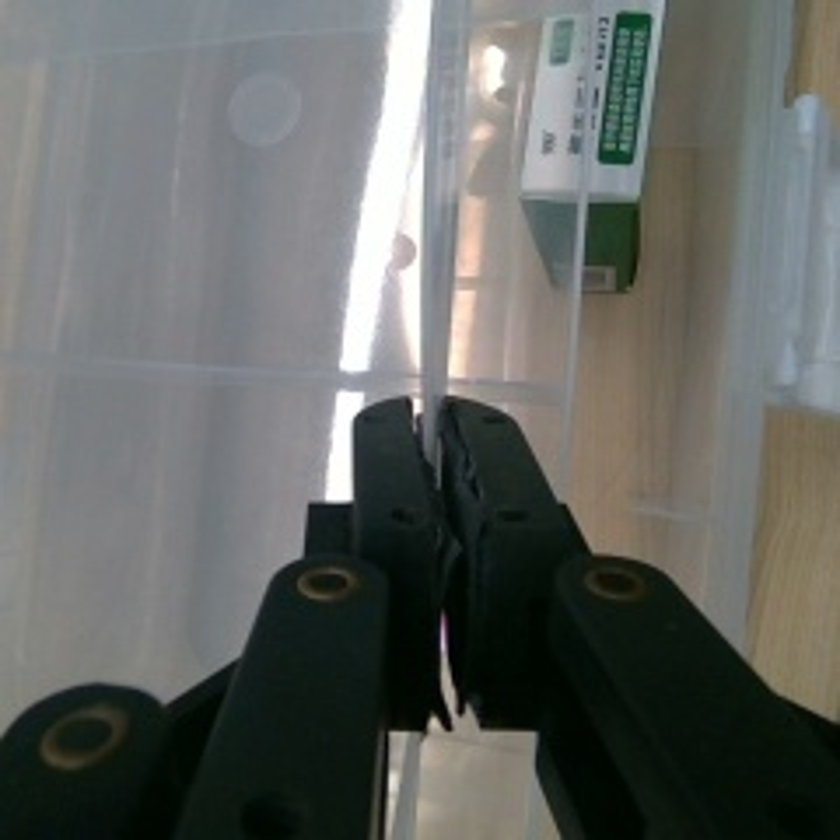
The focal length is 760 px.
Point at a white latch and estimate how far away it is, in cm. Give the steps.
Pixel: (831, 386)
Edges: (815, 412), (837, 133)
Span in pixels = √((837 - 815)² + (412 - 133)²) = 280 px
Real span ≈ 6.8 cm
Depth = focal length × real span / span in pixels = 760 × 6.8 / 280 = 18.5 cm
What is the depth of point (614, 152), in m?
0.176
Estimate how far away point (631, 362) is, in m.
0.259
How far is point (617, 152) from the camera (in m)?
0.176
